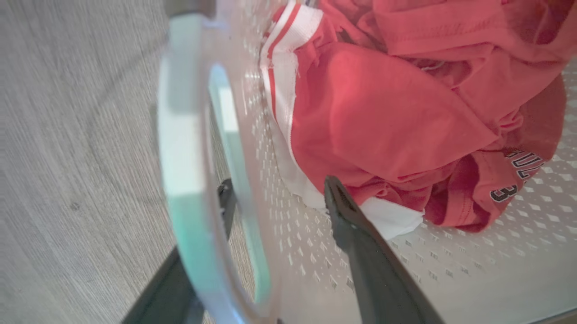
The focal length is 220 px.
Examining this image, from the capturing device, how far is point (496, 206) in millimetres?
173

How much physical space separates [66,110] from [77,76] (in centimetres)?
3.6

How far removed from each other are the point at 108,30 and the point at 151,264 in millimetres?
260

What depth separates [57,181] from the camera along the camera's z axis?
0.740ft

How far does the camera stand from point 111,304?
0.955ft

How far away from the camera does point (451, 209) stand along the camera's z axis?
0.586 feet

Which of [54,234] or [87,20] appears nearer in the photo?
[87,20]

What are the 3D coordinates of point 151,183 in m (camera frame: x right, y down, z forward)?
(-0.146, 0.030, 0.236)

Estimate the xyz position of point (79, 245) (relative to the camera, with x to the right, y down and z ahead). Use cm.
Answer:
(-25.0, 10.9, 25.5)

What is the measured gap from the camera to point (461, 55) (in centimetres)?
12.9

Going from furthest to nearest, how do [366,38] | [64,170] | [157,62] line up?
[64,170]
[157,62]
[366,38]

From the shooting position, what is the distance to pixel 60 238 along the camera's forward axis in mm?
249

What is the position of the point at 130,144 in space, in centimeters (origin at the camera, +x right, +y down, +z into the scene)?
(-15.8, -1.2, 22.0)

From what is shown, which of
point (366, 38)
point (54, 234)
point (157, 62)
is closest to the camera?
point (366, 38)

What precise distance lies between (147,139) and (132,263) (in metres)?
0.168

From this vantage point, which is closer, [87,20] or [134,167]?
[87,20]

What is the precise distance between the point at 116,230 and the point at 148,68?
0.190 meters

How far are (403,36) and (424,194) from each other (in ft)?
0.405

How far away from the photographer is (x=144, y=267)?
272mm

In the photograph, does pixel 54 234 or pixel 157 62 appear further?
pixel 54 234

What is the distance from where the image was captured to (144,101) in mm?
206

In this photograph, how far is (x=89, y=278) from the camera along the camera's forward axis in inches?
10.73
